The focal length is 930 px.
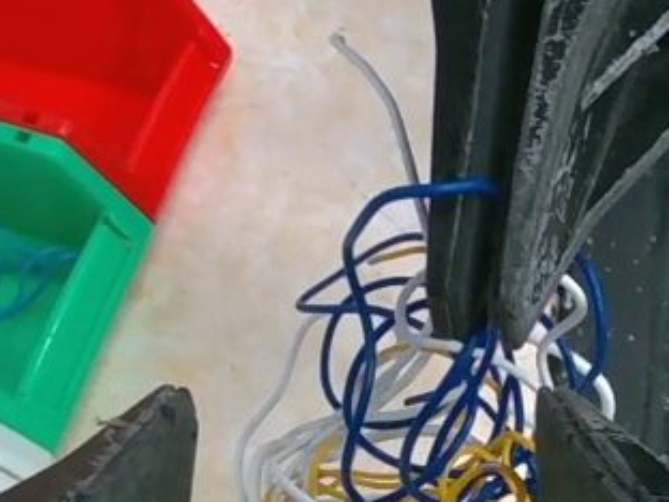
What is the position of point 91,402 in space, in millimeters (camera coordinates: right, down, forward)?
(-114, 71, 437)

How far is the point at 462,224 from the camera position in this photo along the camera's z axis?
0.441 ft

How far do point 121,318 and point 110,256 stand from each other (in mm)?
40

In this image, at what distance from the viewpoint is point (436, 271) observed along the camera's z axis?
13.7 centimetres

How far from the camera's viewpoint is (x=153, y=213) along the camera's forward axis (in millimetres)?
456

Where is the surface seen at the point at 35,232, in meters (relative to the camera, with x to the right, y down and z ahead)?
(-0.149, -0.009, 0.467)

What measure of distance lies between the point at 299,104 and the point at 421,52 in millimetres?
87

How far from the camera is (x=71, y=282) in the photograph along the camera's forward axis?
1.370ft

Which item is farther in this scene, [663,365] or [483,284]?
[663,365]

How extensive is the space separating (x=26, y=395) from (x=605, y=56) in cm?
31.3

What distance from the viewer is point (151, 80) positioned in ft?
1.717

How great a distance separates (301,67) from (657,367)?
0.264 metres

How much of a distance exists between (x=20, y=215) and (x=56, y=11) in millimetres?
122

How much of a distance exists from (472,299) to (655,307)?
0.384 meters

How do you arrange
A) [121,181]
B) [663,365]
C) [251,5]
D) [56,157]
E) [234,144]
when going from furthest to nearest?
[251,5] > [234,144] > [663,365] > [121,181] > [56,157]

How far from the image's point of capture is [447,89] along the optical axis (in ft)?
0.443

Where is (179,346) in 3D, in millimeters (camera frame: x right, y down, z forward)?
(-76, 47, 457)

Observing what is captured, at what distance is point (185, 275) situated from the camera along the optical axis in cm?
47.7

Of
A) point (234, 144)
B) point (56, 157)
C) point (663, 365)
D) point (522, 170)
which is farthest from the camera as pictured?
point (234, 144)

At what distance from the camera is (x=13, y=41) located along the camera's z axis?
0.530 metres

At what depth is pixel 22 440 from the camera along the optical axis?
38.2cm

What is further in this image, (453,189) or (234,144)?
(234,144)

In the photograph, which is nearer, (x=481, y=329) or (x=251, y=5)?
(x=481, y=329)
